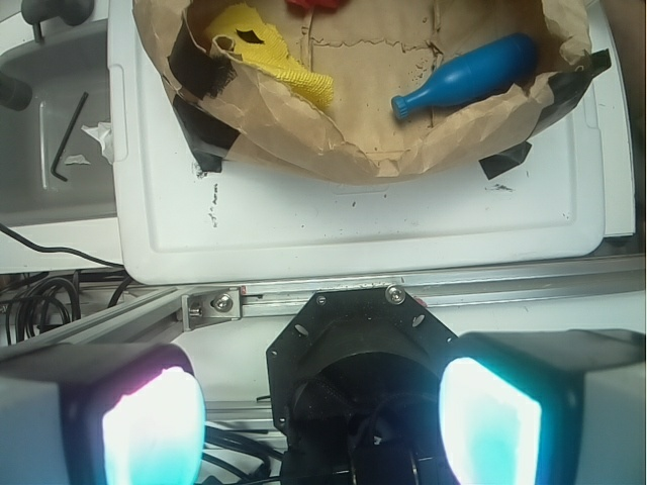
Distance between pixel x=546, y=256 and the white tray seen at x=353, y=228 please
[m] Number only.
0.167
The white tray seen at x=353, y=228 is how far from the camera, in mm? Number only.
284
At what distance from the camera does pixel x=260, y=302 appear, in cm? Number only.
28.8
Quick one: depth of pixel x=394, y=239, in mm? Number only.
282
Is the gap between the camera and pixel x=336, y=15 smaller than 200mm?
no
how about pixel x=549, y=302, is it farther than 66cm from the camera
no
